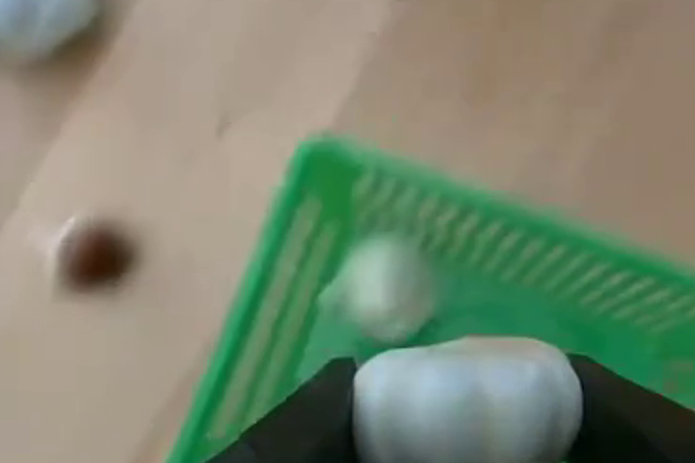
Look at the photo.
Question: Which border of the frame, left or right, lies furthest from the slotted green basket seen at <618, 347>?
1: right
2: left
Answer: 2: left

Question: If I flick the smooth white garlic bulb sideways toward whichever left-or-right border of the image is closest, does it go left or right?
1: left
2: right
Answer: 2: right

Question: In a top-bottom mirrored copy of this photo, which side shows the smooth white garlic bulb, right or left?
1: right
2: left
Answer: 1: right

